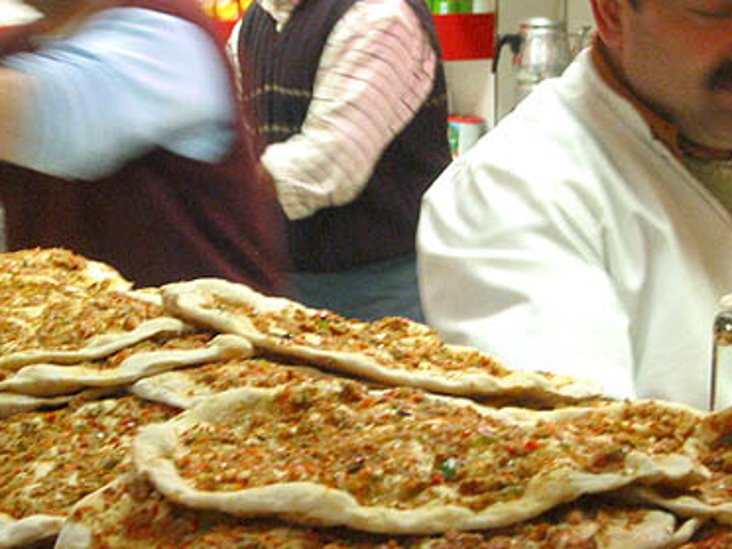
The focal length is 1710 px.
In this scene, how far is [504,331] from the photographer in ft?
7.31

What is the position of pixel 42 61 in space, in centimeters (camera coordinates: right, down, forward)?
(-42, -28, 221)

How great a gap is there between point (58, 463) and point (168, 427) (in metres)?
0.12

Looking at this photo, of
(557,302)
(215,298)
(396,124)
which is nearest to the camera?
(215,298)

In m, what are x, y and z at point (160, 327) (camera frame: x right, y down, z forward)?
(-0.21, 0.05, 1.72)

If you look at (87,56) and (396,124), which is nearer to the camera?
(87,56)

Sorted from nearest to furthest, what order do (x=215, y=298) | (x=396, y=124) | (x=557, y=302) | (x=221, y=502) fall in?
(x=221, y=502) → (x=215, y=298) → (x=557, y=302) → (x=396, y=124)

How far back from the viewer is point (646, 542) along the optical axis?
1228 millimetres

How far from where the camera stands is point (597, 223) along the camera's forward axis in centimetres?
230

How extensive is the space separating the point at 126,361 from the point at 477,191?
0.83 metres

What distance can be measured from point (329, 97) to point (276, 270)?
36.3 inches

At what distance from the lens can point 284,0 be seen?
358cm

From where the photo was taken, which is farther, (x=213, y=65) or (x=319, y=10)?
(x=319, y=10)

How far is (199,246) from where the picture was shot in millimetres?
2466

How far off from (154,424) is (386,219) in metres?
2.09

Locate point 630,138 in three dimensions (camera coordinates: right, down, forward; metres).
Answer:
(0.36, -0.19, 2.35)

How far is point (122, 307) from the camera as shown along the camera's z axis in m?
1.80

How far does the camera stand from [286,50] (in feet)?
11.6

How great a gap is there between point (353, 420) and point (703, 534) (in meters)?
0.30

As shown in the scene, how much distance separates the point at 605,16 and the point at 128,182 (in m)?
0.71

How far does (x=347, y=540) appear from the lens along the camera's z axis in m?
1.27

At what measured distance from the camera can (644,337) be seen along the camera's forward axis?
7.57 ft

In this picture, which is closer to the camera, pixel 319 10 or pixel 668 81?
pixel 668 81
